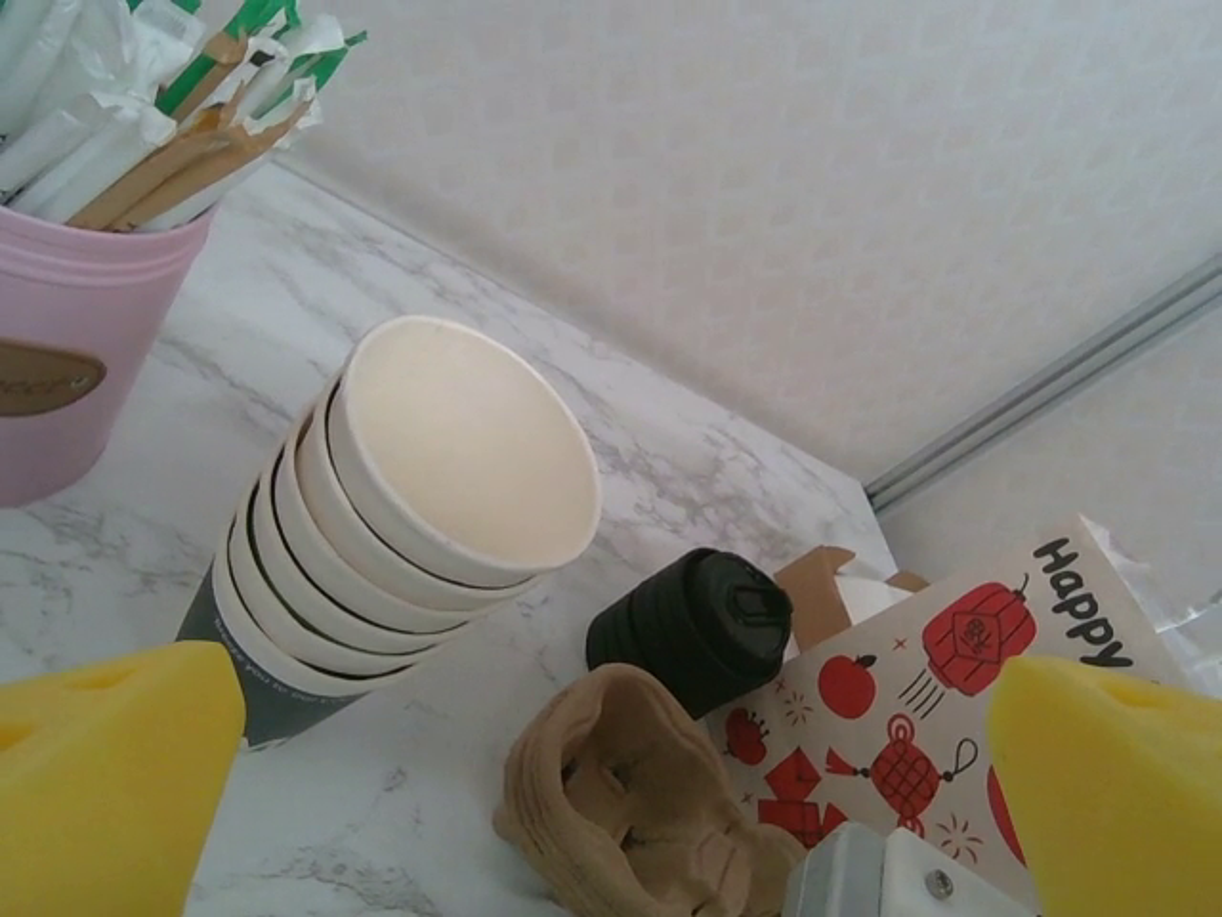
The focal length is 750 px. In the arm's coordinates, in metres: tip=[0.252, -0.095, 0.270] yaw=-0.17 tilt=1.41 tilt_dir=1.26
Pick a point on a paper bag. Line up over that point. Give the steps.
Paper bag: pixel (917, 726)
Spot straight below the gripper: below the image
Error right in the image ≈ 0.312 m
Error up in the image ≈ 0.152 m
Image right, in the arm's axes = (cos(yaw), sin(yaw)) = (cos(-0.17), sin(-0.17)) = (0.986, -0.169)
Image up, in the arm's axes = (-sin(yaw), cos(yaw)) = (0.169, 0.986)
Move = error right × image right + error up × image up = 0.312 × (0.986, -0.169) + 0.152 × (0.169, 0.986) = (0.333, 0.097) m
New position = tip + move = (0.252, -0.095) + (0.333, 0.097) = (0.585, 0.002) m
Distance to move = √(0.333² + 0.097²) = 0.347 m
Lined up already (within 0.02 m)? 0.347 ≥ 0.02, so no
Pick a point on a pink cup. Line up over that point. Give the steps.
Pink cup: pixel (77, 363)
Spot straight below the gripper: below the image
Error right in the image ≈ -0.104 m
Error up in the image ≈ 0.157 m
Image right, in the arm's axes = (cos(yaw), sin(yaw)) = (cos(-0.17), sin(-0.17)) = (0.986, -0.169)
Image up, in the arm's axes = (-sin(yaw), cos(yaw)) = (0.169, 0.986)
Move = error right × image right + error up × image up = -0.104 × (0.986, -0.169) + 0.157 × (0.169, 0.986) = (-0.076, 0.172) m
New position = tip + move = (0.252, -0.095) + (-0.076, 0.172) = (0.176, 0.077) m
Distance to move = √((-0.076)² + 0.172²) = 0.188 m
Lined up already (within 0.02 m)? 0.188 ≥ 0.02, so no
